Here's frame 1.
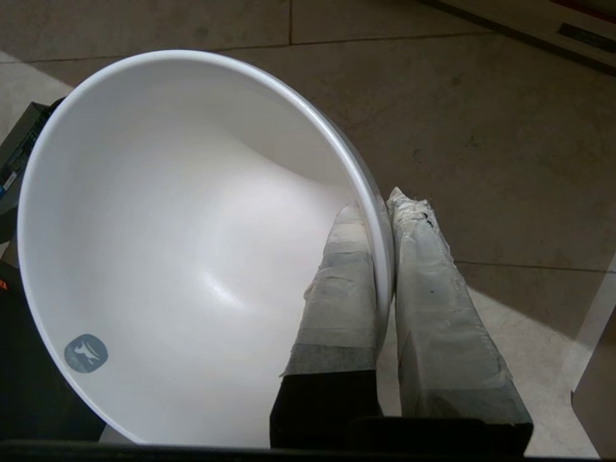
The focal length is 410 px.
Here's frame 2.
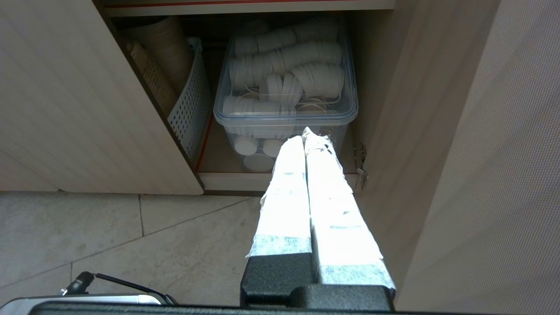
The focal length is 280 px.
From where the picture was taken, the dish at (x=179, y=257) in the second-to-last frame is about 16.8 cm away.
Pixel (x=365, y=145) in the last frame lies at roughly 61.0 cm from the camera.
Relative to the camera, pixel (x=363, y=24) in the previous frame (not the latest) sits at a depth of 63.2 cm.
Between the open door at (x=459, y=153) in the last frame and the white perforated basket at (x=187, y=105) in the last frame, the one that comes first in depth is the open door.
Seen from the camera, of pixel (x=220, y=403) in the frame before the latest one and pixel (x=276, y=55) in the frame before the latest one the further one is pixel (x=276, y=55) in the frame before the latest one.
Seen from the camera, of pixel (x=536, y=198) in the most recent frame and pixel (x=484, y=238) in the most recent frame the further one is pixel (x=484, y=238) in the most recent frame.
